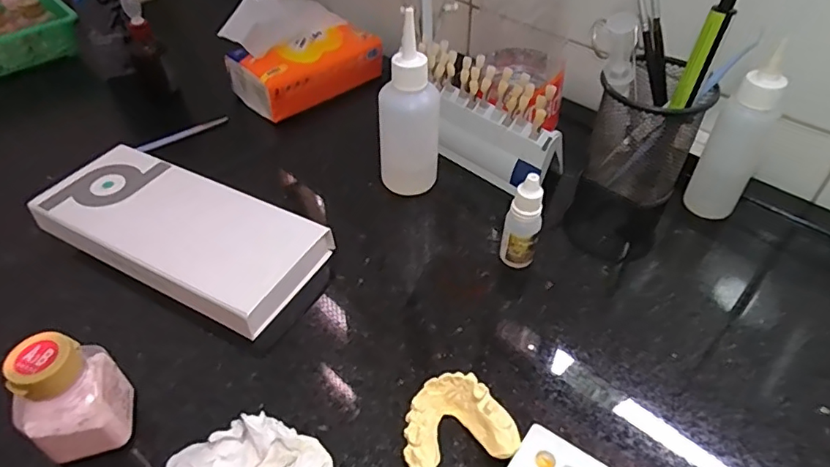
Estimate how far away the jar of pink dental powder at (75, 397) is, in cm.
28.5
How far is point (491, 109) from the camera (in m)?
0.429
